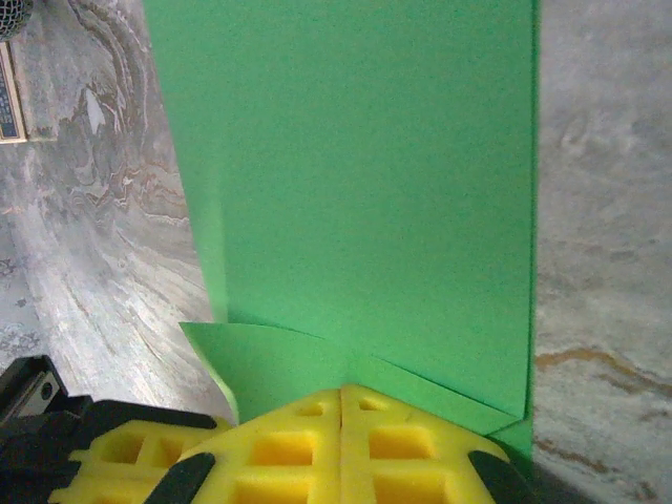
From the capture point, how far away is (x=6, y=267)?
59.5 centimetres

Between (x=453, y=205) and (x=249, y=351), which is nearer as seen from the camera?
(x=453, y=205)

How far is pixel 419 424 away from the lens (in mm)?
72

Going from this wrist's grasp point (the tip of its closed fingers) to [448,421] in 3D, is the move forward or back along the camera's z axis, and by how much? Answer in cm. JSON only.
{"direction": "back", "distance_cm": 2.0}

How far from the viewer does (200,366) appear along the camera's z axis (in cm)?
16.1

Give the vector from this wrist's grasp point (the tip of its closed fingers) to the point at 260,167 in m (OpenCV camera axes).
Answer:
(-0.019, -0.055, 0.000)

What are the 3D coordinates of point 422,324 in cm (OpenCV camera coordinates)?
(1.5, 1.3, 7.2)

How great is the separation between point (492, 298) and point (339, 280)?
33mm

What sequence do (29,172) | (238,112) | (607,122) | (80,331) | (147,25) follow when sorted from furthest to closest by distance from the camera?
1. (80,331)
2. (29,172)
3. (147,25)
4. (238,112)
5. (607,122)

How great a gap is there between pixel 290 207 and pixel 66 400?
0.130 meters

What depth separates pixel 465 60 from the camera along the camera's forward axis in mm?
54

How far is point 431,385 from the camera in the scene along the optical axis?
0.074 meters

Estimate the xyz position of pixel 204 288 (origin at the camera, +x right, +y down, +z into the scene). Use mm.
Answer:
(-45, 12, 138)

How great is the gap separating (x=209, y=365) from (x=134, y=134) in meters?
0.087

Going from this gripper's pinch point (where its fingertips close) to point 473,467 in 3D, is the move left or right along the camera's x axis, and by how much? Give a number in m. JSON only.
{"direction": "right", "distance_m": 0.019}

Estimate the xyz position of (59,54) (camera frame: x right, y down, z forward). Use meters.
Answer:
(-0.131, -0.093, 0.191)

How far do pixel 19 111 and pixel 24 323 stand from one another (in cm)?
45.4

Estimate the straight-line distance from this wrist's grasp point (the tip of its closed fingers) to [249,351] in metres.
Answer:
0.039

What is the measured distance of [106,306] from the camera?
0.253 metres

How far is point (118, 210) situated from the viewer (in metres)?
0.185

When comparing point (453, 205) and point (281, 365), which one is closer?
point (453, 205)

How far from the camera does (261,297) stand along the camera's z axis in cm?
11.0

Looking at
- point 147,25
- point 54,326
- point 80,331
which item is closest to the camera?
point 147,25

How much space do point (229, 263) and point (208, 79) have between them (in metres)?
0.049

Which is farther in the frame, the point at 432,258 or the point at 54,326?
the point at 54,326

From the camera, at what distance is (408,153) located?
6.4 centimetres

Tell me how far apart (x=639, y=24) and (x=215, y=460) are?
0.253ft
